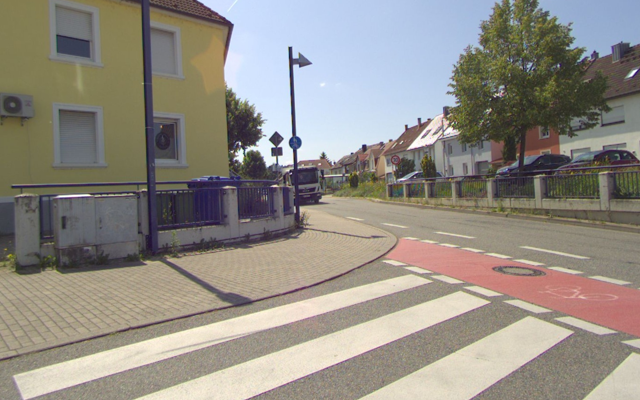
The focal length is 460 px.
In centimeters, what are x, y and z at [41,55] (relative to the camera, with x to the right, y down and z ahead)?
(-800, -399, 1235)

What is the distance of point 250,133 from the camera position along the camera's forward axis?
45097 millimetres

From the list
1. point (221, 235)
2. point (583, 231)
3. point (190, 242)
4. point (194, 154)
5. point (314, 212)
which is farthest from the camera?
point (314, 212)

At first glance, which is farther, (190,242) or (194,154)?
(194,154)

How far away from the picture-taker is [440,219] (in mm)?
15846

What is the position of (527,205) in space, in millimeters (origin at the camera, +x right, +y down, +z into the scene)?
(7674, 169, 18012)

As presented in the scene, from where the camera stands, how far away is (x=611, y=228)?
1386 cm

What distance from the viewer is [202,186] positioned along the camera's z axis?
10.1 m

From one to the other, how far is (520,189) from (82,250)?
1686 centimetres

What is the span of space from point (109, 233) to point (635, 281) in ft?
27.1

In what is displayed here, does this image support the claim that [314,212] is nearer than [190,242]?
No

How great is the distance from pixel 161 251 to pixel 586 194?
14.1 metres

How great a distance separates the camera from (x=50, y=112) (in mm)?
12522

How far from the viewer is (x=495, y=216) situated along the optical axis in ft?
56.8

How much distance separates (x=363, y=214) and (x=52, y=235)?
12355 millimetres

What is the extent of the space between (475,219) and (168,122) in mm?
12576

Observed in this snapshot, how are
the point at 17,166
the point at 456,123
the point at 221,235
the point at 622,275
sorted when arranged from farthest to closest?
the point at 456,123, the point at 17,166, the point at 221,235, the point at 622,275

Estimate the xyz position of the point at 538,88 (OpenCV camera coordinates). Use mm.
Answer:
(8719, -4332, 19249)

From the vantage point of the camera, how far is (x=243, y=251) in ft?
28.9

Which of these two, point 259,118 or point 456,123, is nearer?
point 456,123

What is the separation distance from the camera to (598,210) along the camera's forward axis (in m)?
15.5

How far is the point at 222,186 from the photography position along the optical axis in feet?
34.4

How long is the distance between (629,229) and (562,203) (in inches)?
121
